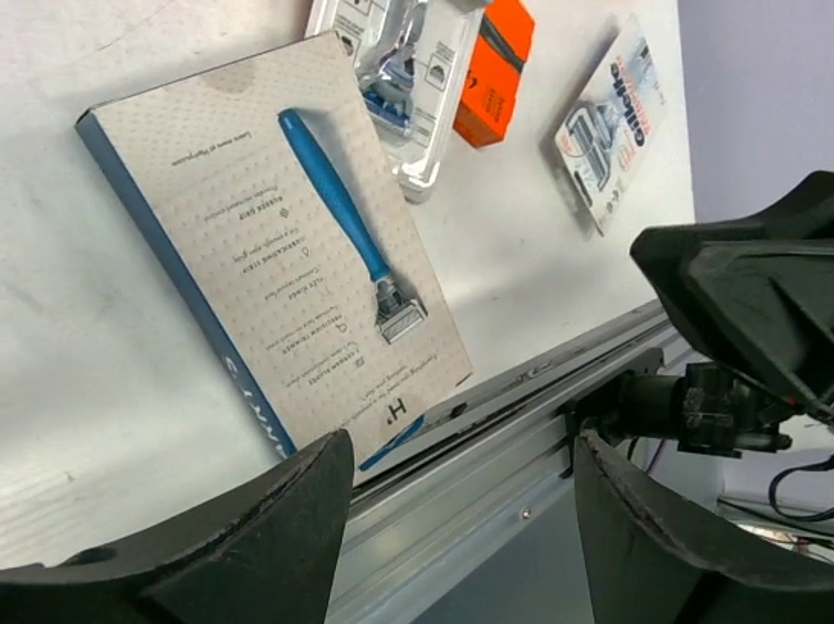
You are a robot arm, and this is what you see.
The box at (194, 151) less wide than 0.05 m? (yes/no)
No.

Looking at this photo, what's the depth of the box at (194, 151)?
Around 0.240 m.

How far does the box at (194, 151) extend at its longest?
Around 0.186 m.

